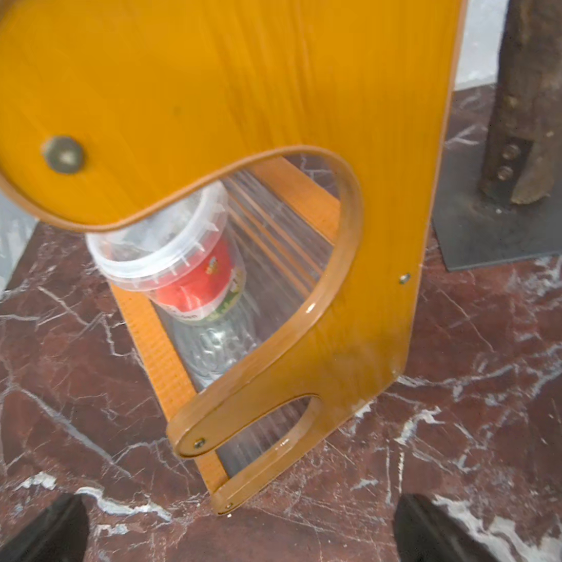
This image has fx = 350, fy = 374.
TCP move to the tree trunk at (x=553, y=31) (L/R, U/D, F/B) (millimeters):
189 right / 136 up / 198 forward
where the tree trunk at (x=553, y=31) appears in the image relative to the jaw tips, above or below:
above
